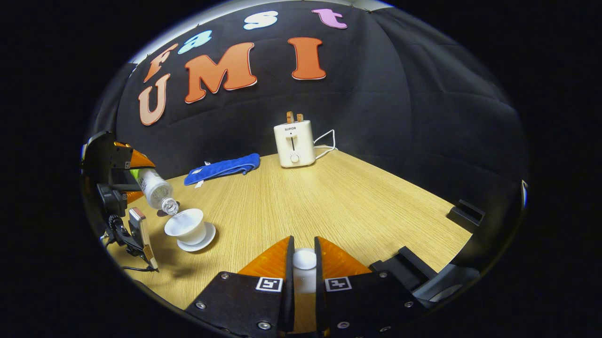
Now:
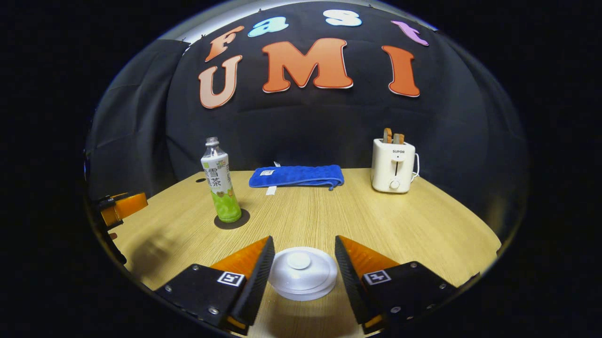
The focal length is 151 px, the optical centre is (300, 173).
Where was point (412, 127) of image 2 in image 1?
[324, 107]
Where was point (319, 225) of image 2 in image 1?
[223, 201]
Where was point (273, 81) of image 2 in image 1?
[192, 93]
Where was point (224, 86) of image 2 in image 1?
[157, 103]
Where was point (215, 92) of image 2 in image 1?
[151, 109]
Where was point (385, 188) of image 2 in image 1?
[288, 163]
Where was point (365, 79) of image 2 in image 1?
[269, 73]
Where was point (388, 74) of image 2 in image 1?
[292, 64]
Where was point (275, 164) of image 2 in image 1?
[206, 163]
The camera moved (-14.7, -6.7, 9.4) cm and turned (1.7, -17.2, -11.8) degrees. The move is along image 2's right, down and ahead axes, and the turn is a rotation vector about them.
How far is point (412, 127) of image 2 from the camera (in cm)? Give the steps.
Same point in image 1: (324, 107)
Lens distortion: too large to triangulate
Depth by eye ≈ 54.7 cm
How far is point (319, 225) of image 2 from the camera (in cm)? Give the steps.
Same point in image 1: (223, 201)
Lens distortion: too large to triangulate
Depth by eye ≈ 31.8 cm
